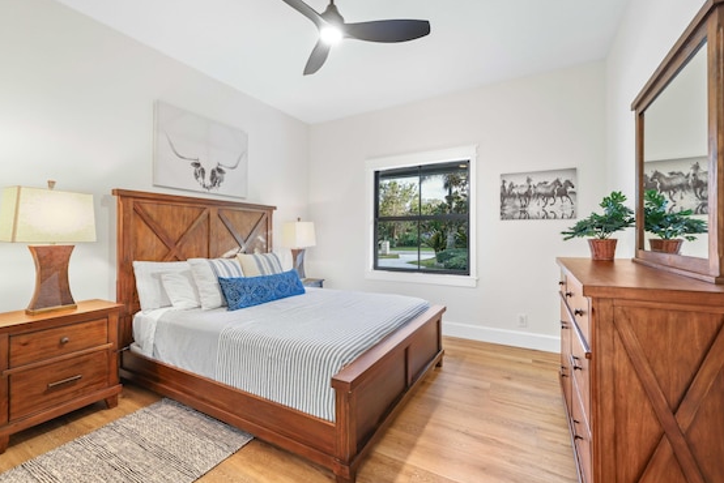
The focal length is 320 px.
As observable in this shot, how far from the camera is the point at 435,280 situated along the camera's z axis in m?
3.88

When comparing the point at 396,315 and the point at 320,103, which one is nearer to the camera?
the point at 396,315

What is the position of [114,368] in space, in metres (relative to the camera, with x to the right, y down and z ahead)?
(-1.71, 0.88, 2.29)

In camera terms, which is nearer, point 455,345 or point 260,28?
point 260,28

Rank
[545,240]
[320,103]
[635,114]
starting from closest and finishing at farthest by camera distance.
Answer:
[635,114]
[545,240]
[320,103]

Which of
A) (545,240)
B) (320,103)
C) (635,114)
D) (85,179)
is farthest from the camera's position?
(320,103)

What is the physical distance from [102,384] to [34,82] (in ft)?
6.88

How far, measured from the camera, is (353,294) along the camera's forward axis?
9.95 ft

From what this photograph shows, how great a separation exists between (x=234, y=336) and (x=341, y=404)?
0.84 metres

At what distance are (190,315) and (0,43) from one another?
82.9 inches

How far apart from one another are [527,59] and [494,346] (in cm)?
286

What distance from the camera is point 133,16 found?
7.91 feet

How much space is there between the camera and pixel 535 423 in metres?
2.09

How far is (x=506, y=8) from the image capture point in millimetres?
2285

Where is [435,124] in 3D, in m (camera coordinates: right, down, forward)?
(0.88, -1.40, 3.82)

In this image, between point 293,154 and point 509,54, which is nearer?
point 509,54

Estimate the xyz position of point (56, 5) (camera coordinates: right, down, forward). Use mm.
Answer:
(-2157, -1673, 2262)

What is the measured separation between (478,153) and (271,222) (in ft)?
8.52

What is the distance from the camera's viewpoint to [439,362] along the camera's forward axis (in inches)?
116

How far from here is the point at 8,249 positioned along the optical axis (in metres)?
2.12

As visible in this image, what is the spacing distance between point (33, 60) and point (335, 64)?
2.21 m

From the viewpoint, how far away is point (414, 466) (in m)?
1.73

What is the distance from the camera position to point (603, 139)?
301 centimetres
